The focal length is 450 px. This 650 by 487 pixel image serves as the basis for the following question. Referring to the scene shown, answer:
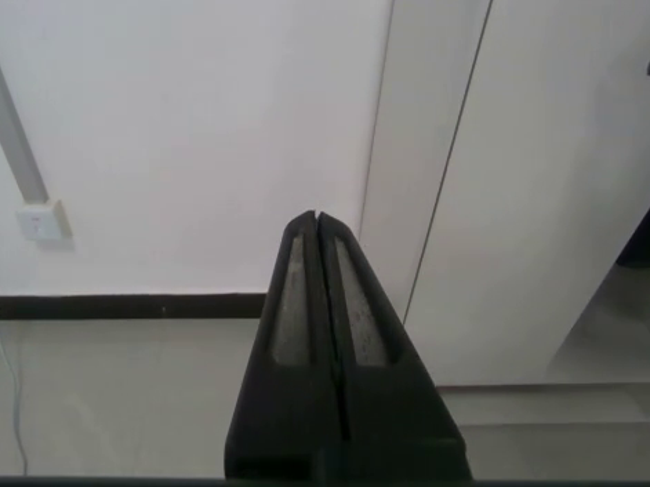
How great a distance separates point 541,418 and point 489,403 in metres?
0.089

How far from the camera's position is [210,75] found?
1.758 ft

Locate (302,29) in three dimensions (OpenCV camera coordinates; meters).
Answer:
(-0.027, -0.249, 0.523)

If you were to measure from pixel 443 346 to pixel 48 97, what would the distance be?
0.571m

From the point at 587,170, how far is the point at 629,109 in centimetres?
5.6

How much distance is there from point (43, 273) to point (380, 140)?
1.807 feet

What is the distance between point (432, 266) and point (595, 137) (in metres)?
0.177

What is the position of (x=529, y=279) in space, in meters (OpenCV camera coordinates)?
(0.215, 0.038, 0.503)

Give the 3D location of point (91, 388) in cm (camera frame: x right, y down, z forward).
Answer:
(-35.9, 22.3, 65.4)

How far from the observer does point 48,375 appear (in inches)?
25.82

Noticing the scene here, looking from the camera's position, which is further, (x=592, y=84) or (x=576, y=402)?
(x=576, y=402)

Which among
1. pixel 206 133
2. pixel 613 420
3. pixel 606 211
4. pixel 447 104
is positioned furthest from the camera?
pixel 613 420

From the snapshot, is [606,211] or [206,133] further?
[206,133]

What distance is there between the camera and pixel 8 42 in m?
0.477

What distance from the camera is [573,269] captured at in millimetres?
500

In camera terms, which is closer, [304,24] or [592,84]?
[592,84]

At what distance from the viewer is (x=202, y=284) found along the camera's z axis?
0.726 meters

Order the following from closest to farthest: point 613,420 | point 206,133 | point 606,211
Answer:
1. point 606,211
2. point 206,133
3. point 613,420

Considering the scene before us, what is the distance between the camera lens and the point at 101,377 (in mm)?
668

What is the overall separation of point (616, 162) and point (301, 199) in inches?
14.66

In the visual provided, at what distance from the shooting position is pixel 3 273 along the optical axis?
2.154 feet

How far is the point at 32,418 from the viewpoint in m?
0.611

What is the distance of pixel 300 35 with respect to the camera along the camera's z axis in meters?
0.525
